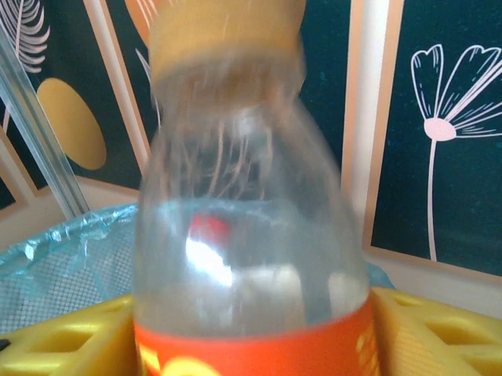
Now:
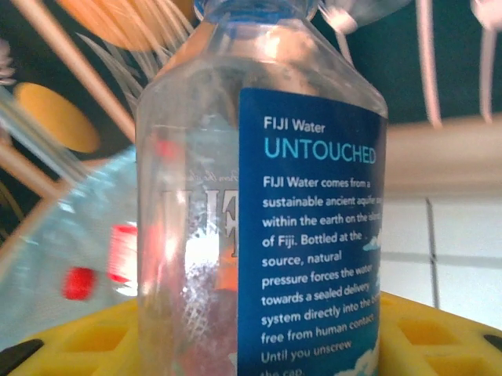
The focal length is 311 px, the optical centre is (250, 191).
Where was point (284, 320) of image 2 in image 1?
out of view
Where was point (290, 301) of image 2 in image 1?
out of view
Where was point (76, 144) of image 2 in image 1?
[78, 156]
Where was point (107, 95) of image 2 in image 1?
[134, 117]
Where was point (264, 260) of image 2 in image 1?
out of view
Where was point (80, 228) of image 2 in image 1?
[33, 284]
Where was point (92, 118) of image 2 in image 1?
[108, 136]
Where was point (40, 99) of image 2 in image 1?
[60, 98]
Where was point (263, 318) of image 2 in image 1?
out of view
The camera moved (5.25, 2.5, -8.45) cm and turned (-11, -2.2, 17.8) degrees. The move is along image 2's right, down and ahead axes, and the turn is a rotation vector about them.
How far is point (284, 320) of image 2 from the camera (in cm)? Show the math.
In image 1: out of view, so can't triangulate
Depth ~ 4.9 cm
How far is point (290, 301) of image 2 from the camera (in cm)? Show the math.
In image 1: out of view, so can't triangulate
Depth ~ 4.9 cm
